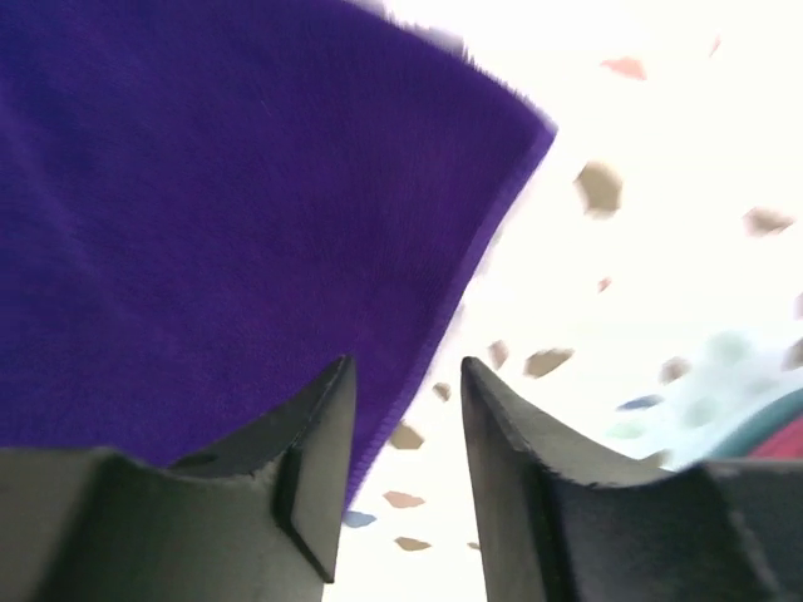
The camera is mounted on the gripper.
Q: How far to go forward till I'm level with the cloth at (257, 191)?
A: 0.054 metres
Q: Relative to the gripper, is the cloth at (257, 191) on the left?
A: Yes
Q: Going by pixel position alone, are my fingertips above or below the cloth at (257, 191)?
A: Below
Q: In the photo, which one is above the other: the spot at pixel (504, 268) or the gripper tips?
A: The spot at pixel (504, 268)
